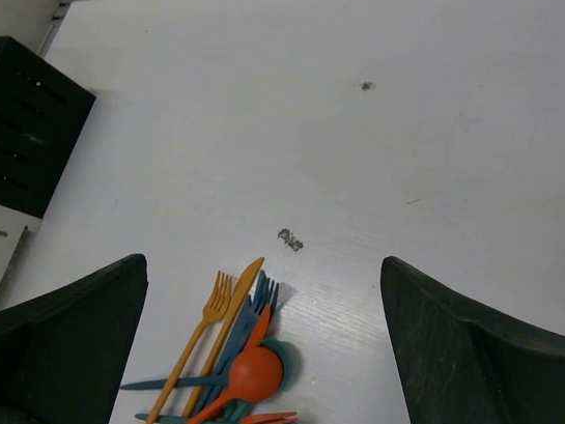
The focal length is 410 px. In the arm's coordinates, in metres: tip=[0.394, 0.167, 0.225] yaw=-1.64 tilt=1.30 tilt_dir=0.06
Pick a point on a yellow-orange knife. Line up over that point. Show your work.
Yellow-orange knife: pixel (249, 275)
Going straight down, the gripper lands at: (381, 328)
Gap right in the picture ≈ -0.117 m
Gap up in the picture ≈ 0.054 m
Picture right, in the arm's axes = (cos(yaw), sin(yaw)) = (cos(-1.64), sin(-1.64)) = (-0.069, -0.998)
Picture up, in the arm's axes = (-sin(yaw), cos(yaw)) = (0.998, -0.069)
Move = gap right × picture right + gap up × picture up = -0.117 × (-0.069, -0.998) + 0.054 × (0.998, -0.069) = (0.062, 0.113) m
New position = tip + move = (0.394, 0.167) + (0.062, 0.113) = (0.456, 0.280) m
Distance to move = √(0.062² + 0.113²) = 0.129 m
Lined up before moving (within 0.02 m)? 0.129 ≥ 0.02, so no
